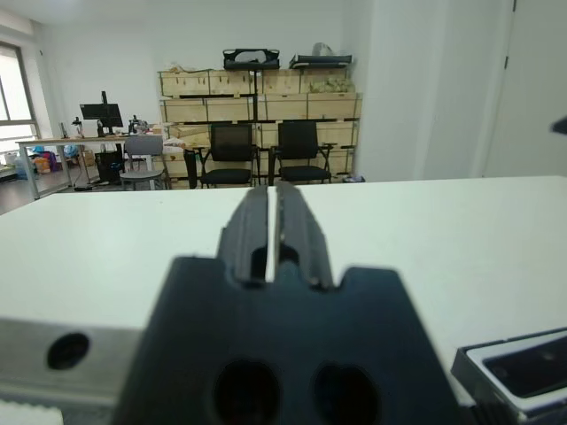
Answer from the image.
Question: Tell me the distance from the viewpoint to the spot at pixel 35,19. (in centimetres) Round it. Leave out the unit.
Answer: 364

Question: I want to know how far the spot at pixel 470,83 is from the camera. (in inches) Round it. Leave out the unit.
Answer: 88

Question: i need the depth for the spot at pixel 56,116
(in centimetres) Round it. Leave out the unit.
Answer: 407

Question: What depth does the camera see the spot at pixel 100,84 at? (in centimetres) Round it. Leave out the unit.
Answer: 387

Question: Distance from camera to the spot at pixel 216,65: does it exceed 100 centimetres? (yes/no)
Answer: Yes

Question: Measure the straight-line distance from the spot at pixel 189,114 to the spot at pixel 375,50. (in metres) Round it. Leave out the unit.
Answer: 2.12

